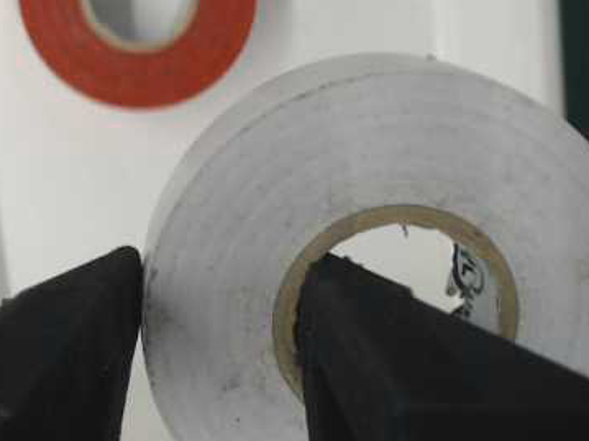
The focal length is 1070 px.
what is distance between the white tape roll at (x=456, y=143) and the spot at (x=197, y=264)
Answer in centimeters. ~3.7 cm
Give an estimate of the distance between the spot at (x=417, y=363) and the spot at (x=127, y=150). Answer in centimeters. Just about 25.4 cm.
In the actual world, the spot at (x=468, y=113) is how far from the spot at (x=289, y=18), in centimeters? About 22.4 cm.
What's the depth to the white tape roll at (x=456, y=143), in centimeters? It's 14.0 cm away.
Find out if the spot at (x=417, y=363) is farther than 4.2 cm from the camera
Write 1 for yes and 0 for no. 1
